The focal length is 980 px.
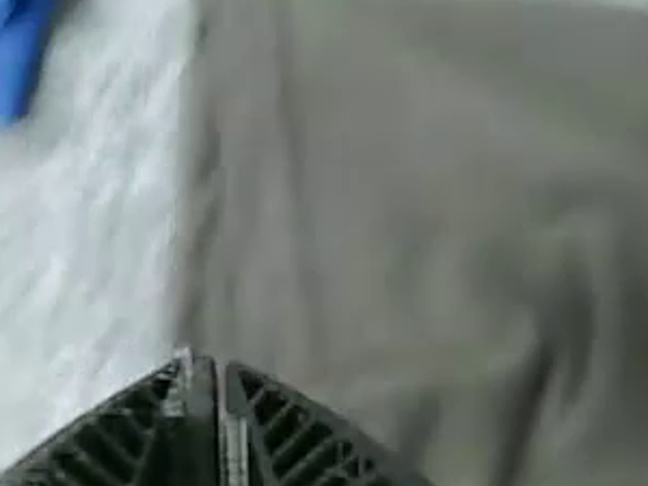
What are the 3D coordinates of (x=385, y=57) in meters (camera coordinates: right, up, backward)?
(0.016, 0.049, -0.259)

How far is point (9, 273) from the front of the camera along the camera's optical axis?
24.7 cm

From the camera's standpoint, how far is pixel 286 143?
0.837 ft

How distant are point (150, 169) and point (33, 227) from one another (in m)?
0.034

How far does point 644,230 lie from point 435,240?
0.054m

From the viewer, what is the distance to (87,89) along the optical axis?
0.253m

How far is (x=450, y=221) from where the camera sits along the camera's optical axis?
0.838 ft

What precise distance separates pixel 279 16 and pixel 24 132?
74mm

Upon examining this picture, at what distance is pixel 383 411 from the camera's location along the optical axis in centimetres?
25.0

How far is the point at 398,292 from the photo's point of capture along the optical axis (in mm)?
253

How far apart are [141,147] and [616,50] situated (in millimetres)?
127

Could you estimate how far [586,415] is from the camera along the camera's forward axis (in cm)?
25.3

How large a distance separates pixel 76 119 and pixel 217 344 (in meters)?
0.069

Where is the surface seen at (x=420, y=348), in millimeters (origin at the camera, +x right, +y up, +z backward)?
(24, -27, -252)

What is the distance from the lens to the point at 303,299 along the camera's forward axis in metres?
0.252

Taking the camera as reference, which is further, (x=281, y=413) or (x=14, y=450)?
(x=14, y=450)

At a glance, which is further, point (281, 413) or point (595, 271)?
point (595, 271)

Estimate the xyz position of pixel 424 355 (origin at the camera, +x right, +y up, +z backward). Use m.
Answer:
(0.025, -0.028, -0.252)

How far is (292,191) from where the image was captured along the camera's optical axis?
0.254 m

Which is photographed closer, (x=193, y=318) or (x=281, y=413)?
(x=281, y=413)

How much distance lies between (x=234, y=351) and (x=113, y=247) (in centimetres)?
4.1
